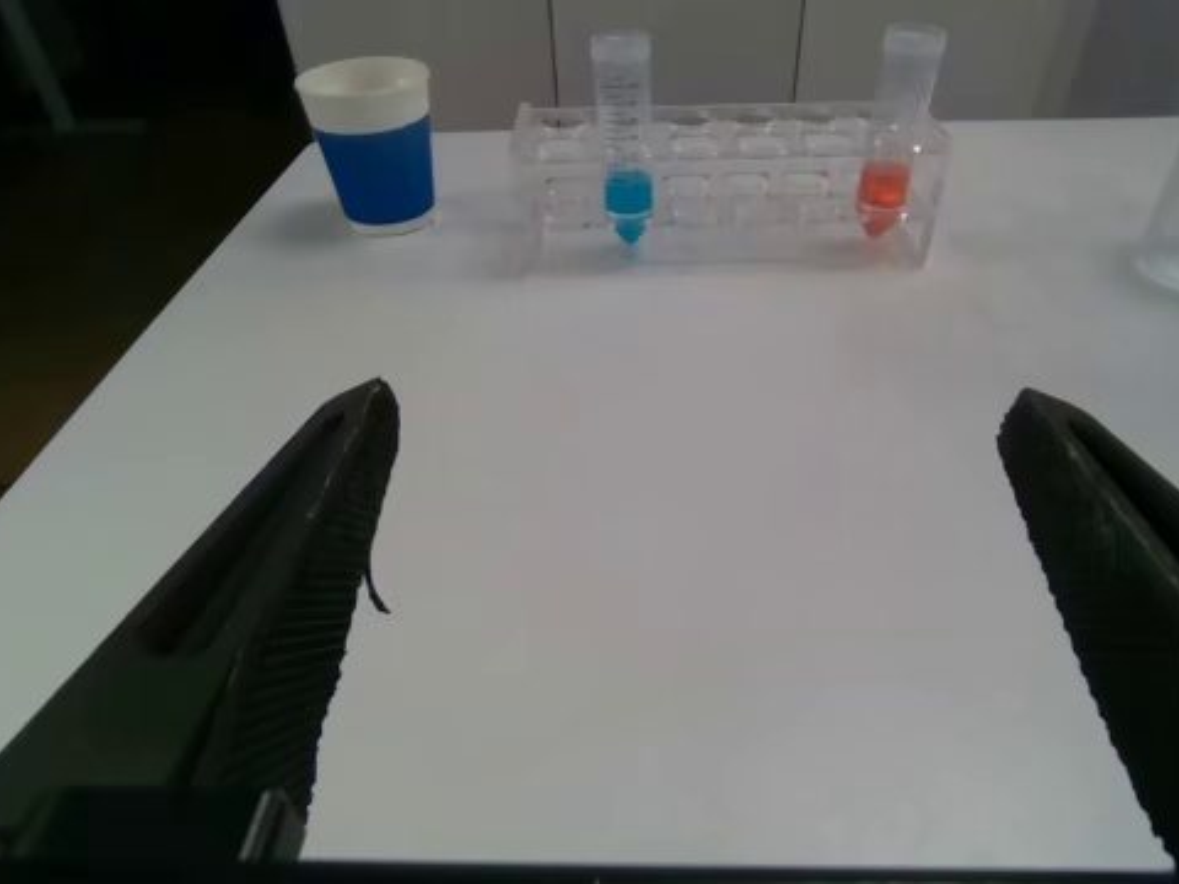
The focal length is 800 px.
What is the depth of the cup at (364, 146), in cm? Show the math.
Physical span ≈ 10.7 cm
Edges: (361, 60), (369, 234)
Apparent span = √((369 − 361)² + (234 − 60)²) = 174 px
Distance from the camera = focal length × physical span / apparent span = 800 × 10.7 / 174 = 49.2 cm
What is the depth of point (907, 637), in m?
0.270
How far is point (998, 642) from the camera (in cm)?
26.7
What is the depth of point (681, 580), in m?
0.291
